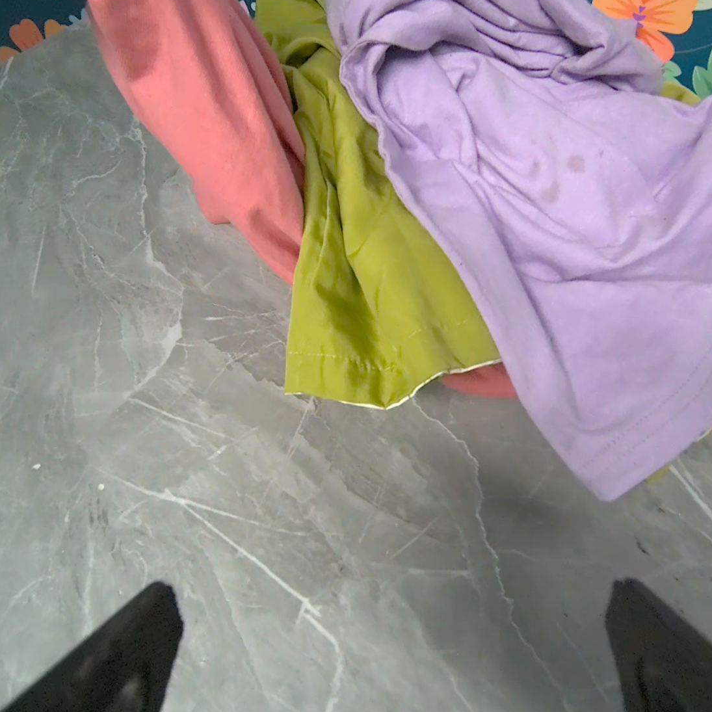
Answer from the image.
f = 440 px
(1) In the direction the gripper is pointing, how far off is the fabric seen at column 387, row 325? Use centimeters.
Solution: 12.7 centimeters
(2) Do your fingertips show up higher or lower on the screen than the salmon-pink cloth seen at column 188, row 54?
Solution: lower
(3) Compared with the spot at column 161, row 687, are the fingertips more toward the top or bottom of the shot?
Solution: top
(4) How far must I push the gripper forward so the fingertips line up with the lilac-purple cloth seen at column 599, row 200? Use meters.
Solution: 0.168 meters
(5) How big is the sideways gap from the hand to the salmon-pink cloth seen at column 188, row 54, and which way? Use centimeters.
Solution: 7.9 centimeters to the left
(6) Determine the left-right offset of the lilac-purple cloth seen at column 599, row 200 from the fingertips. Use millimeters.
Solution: 109 millimeters to the right
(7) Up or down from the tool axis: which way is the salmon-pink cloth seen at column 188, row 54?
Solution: up
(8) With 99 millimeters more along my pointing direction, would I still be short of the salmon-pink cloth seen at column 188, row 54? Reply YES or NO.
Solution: YES
